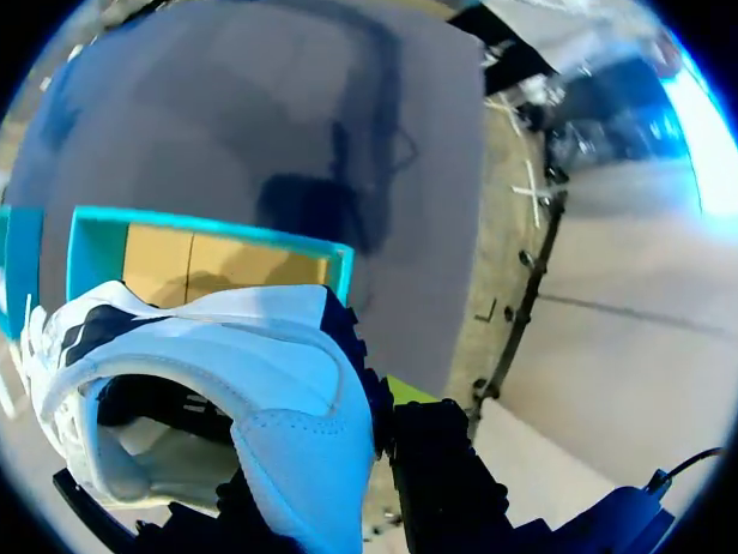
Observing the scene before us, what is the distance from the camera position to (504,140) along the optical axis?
1.312 metres

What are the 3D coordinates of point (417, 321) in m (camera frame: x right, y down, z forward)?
(0.078, 0.072, 0.399)

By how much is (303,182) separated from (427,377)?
0.375 m

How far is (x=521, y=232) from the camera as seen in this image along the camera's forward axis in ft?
4.550

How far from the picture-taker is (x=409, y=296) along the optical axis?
39.2 centimetres

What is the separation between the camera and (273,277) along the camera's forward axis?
0.339 meters

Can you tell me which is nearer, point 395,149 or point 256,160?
point 256,160

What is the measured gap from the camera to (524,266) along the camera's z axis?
1.411m

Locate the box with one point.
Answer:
(210, 233)

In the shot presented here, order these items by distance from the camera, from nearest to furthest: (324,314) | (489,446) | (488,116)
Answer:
(324,314) < (489,446) < (488,116)

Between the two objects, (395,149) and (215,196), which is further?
(395,149)

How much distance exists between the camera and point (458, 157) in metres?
0.398

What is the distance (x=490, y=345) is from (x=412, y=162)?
4.474 ft

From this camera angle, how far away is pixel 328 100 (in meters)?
0.339

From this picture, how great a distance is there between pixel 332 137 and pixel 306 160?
0.056m

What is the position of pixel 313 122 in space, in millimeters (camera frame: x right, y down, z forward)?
(-86, -241, 338)

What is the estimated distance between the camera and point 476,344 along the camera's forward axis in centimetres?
136.6

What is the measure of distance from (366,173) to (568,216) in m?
1.677
